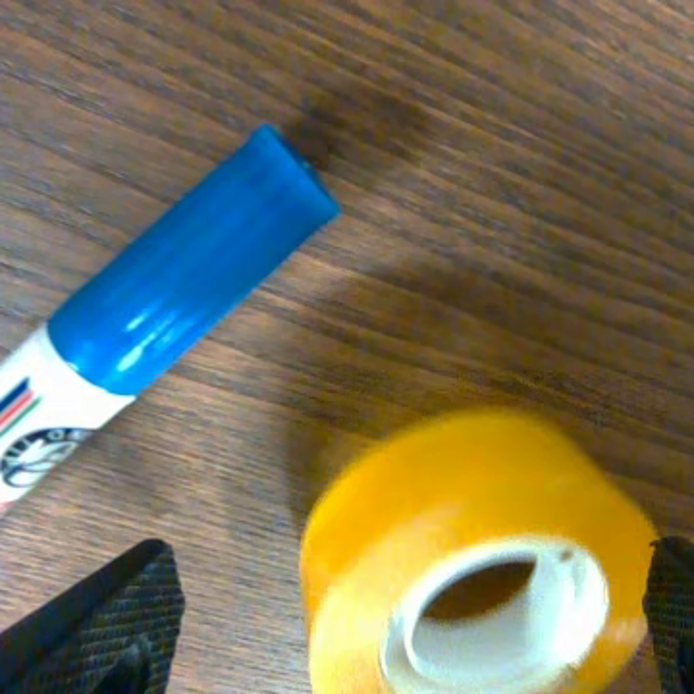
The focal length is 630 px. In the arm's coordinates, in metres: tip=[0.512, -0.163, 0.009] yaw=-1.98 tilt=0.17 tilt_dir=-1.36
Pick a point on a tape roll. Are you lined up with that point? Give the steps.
Tape roll: pixel (479, 546)
Where the gripper would land: (415, 570)
Offset right in the image ≈ 0.009 m
Offset up in the image ≈ 0.006 m
Image right, in the arm's axes = (cos(yaw), sin(yaw)) = (cos(-1.98), sin(-1.98)) = (-0.398, -0.917)
Image up, in the arm's axes = (-sin(yaw), cos(yaw)) = (0.917, -0.398)
Move = offset right * image right + offset up * image up = 0.009 * (-0.398, -0.917) + 0.006 * (0.917, -0.398) = (0.002, -0.011) m
Target = tip + move = (0.512, -0.163) + (0.002, -0.011) = (0.514, -0.174) m
Distance to move = sqrt(0.002^2 + (-0.011)^2) = 0.011 m
Lined up (within 0.02 m)? 0.011 < 0.02, so yes
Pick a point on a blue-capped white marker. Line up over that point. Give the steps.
Blue-capped white marker: pixel (216, 243)
Where the gripper would land: (415, 570)
Offset right in the image ≈ -0.024 m
Offset up in the image ≈ 0.050 m
Image right, in the arm's axes = (cos(yaw), sin(yaw)) = (cos(-1.98), sin(-1.98)) = (-0.398, -0.917)
Image up, in the arm's axes = (-sin(yaw), cos(yaw)) = (0.917, -0.398)
Move = offset right * image right + offset up * image up = -0.024 * (-0.398, -0.917) + 0.050 * (0.917, -0.398) = (0.055, 0.002) m
Target = tip + move = (0.512, -0.163) + (0.055, 0.002) = (0.567, -0.161) m
Distance to move = sqrt(0.055^2 + 0.002^2) = 0.055 m
Already lined up (within 0.02 m)? 0.055 >= 0.02, so no
